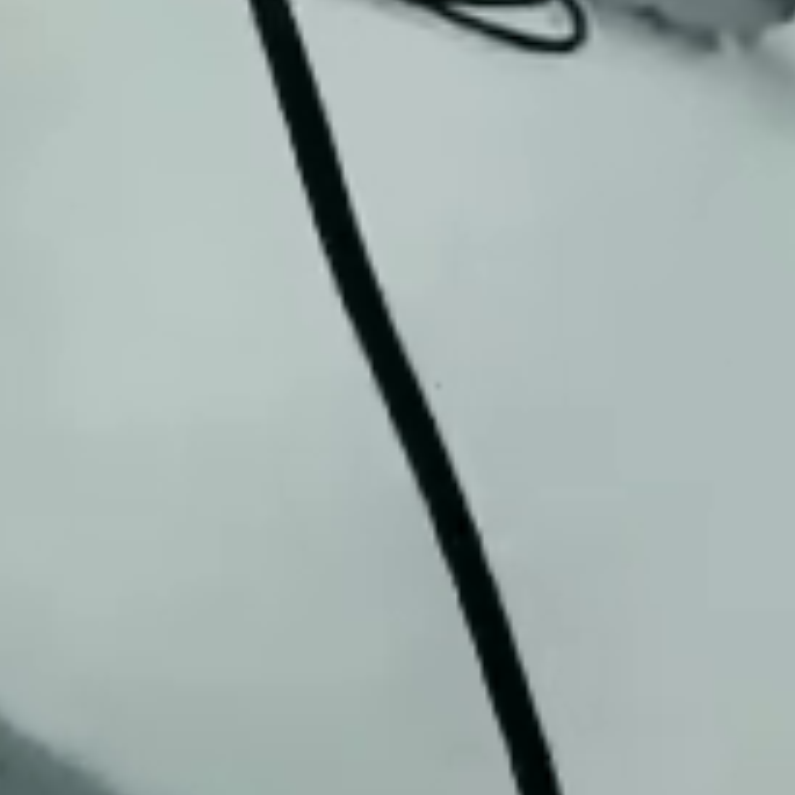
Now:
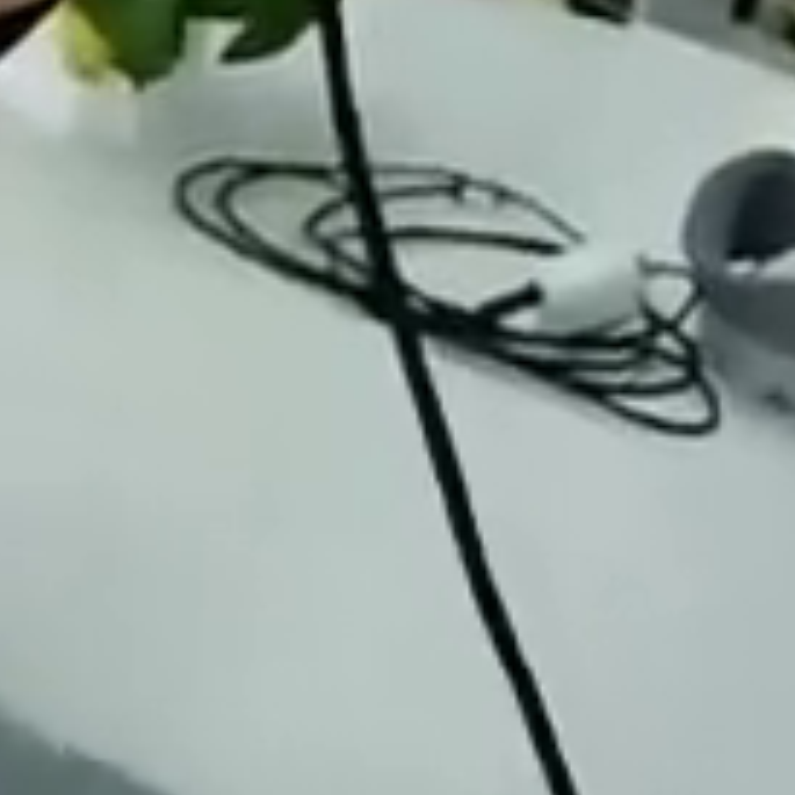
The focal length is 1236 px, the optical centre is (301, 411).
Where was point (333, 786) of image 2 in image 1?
[28, 560]
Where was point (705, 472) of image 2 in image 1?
[574, 98]
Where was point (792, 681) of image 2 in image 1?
[718, 372]
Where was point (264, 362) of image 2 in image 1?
out of view
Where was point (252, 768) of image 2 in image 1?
out of view
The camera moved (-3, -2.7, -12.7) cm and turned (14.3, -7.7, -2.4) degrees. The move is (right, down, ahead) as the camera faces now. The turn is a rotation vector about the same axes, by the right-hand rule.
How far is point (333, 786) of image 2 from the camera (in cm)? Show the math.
Same point in image 1: (28, 560)
Lens distortion: too large to triangulate
Depth by eye ≈ 32.1 cm
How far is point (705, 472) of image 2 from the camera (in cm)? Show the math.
Same point in image 1: (574, 98)
Lens distortion: too large to triangulate
Depth by eye ≈ 51.8 cm
